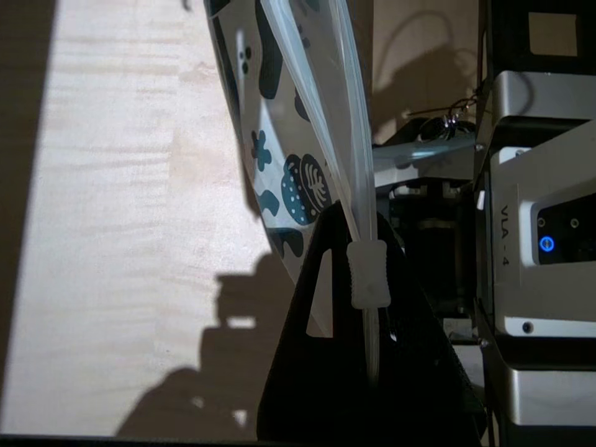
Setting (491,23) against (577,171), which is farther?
(491,23)

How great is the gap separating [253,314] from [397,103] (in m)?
0.975

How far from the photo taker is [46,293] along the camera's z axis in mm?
236

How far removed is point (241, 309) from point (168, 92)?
142 mm

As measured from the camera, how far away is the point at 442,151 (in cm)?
80.8

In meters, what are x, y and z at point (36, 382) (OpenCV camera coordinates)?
(-0.145, 0.088, 0.228)

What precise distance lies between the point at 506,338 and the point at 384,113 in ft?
2.605

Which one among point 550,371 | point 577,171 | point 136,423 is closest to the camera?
point 136,423

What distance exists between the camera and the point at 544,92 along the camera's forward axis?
0.422 meters

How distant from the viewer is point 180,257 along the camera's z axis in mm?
244

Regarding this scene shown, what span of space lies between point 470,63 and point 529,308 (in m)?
0.974

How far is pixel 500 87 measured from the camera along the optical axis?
42.5 centimetres

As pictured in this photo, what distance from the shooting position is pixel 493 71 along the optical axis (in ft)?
1.419

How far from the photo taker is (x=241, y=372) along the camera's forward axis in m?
0.237

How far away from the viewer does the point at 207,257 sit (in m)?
0.245

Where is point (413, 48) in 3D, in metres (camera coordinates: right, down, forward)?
(0.324, -0.487, 1.118)

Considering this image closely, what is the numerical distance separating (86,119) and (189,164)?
0.068 m

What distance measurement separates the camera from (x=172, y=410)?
0.759 feet

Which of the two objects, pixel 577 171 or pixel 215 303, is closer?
pixel 215 303

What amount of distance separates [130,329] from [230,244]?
0.246 feet

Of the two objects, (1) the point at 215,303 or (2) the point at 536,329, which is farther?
(2) the point at 536,329

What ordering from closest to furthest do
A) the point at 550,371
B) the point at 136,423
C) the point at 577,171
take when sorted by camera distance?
the point at 136,423 → the point at 577,171 → the point at 550,371

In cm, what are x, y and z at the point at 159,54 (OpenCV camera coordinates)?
(-8.8, -10.7, 26.1)
